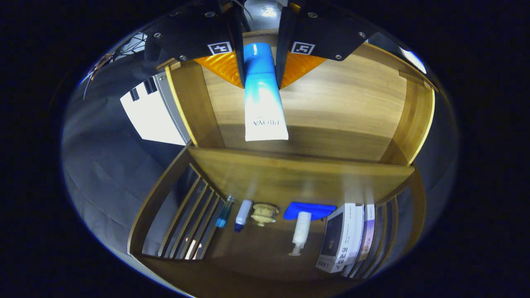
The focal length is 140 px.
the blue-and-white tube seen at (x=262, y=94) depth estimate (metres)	0.114
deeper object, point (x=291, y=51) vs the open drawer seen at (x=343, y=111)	open drawer seen at (x=343, y=111)
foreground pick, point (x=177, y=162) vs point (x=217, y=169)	point (x=177, y=162)
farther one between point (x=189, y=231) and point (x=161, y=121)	point (x=161, y=121)
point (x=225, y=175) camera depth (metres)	0.323
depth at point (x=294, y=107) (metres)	0.278
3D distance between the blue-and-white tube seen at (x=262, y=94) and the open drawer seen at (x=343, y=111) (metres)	0.219
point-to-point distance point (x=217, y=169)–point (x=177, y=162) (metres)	0.099
